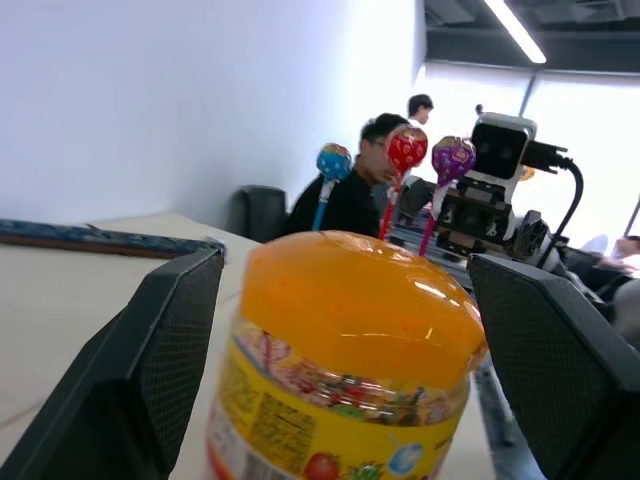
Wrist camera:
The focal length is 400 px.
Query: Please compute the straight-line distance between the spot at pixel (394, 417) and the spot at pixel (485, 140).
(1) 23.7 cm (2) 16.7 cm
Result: 1
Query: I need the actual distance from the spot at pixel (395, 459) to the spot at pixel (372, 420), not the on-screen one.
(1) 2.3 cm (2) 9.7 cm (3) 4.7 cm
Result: 1
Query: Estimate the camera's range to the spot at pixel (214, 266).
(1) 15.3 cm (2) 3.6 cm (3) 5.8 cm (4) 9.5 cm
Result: 4
